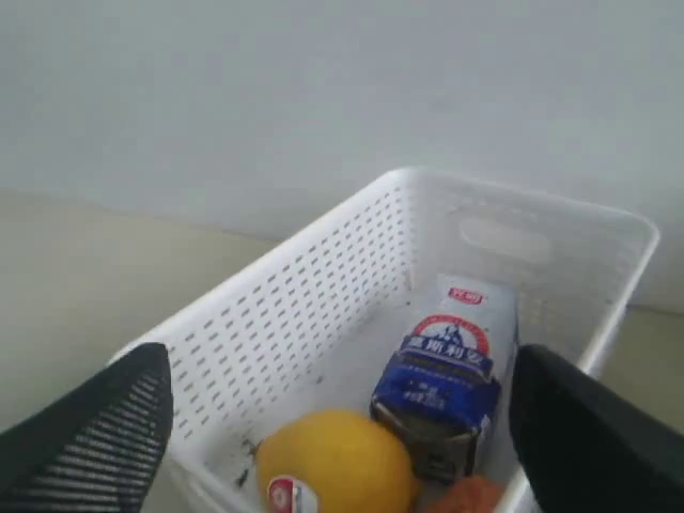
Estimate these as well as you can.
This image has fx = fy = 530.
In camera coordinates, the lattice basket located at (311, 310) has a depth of 28.4 centimetres.
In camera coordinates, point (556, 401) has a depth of 9.9 centimetres.
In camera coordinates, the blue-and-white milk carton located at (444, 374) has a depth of 22.8 centimetres.
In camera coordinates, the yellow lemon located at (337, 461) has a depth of 19.8 centimetres.
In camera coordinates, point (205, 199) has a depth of 44.3 centimetres.
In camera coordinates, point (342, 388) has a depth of 28.8 centimetres.
